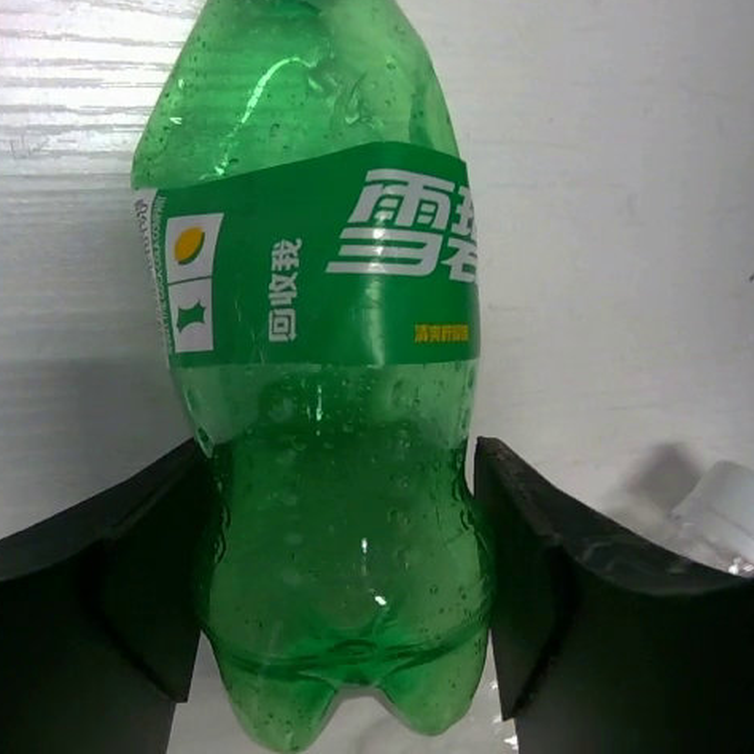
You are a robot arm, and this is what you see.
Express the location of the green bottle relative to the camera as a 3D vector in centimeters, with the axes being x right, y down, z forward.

[-1.0, -2.6, 9.5]

